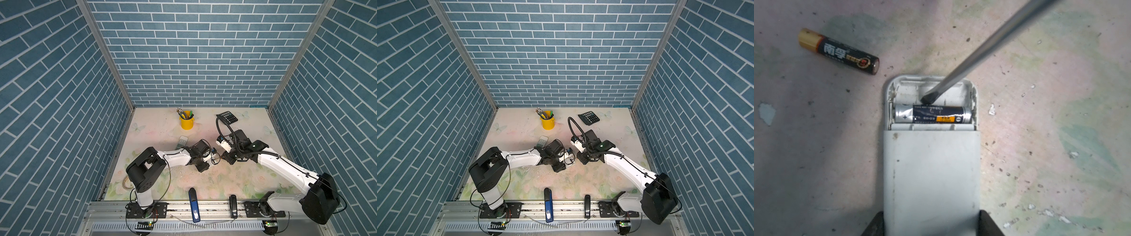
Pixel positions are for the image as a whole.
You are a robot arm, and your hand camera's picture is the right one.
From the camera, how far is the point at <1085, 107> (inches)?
4.6 in
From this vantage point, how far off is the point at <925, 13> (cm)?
10.4 cm
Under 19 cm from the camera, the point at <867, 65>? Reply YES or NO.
YES
